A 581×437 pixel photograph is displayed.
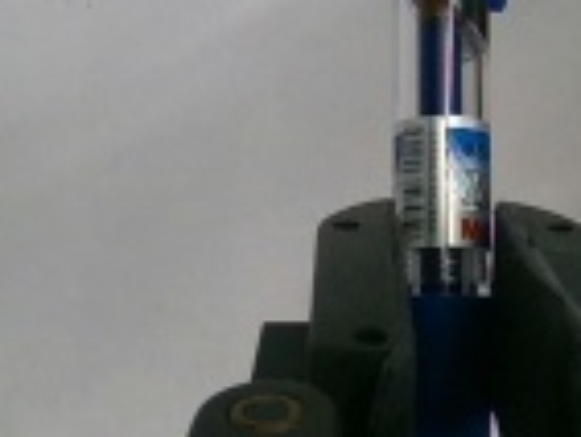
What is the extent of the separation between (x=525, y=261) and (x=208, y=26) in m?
0.13

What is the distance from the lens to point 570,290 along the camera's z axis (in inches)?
3.31

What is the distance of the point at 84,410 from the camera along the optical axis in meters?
0.18

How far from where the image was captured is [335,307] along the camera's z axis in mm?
85

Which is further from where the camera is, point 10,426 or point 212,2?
point 212,2

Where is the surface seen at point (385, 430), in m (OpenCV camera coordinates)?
(0.009, 0.019, 0.078)

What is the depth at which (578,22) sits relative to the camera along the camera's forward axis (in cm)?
26.5

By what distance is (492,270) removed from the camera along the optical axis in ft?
0.32

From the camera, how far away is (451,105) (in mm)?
94

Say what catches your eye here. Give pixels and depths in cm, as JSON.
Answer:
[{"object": "pen", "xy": [447, 171], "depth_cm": 9.4}]

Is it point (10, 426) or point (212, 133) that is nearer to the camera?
point (10, 426)

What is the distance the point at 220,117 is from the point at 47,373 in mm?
66

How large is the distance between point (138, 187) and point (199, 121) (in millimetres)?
21

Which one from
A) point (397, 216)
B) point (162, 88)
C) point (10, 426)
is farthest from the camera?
point (162, 88)

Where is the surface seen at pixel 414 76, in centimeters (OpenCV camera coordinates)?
(1.3, -1.5, 9.5)

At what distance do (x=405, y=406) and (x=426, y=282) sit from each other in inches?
0.79

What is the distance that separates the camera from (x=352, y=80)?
21.9 centimetres

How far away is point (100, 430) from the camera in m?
0.18
